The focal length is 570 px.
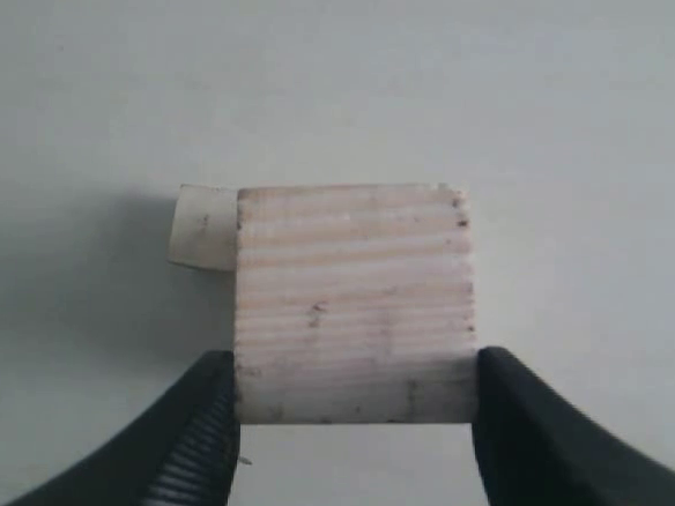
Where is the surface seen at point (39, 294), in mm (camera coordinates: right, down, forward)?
(-168, 23, 329)

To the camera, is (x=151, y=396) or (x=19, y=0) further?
(x=19, y=0)

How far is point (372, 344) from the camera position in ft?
0.359

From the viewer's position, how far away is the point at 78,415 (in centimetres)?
31.9

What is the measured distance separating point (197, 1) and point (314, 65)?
83 millimetres

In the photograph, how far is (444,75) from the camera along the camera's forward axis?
321 mm

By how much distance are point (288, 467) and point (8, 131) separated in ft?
1.118

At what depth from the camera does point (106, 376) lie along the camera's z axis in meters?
0.320

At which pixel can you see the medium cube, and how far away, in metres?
(350, 304), 0.110 metres

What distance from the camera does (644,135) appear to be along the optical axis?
30.6cm

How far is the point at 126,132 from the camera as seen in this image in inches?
13.18

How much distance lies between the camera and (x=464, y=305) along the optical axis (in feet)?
0.360

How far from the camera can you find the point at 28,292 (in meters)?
0.330

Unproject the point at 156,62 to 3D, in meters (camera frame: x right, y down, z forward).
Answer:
(-0.107, -0.113, 0.338)

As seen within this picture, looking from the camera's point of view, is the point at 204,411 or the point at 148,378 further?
the point at 148,378

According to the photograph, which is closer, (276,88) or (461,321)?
(461,321)

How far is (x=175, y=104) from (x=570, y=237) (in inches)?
9.25

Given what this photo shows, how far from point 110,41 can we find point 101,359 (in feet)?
0.613
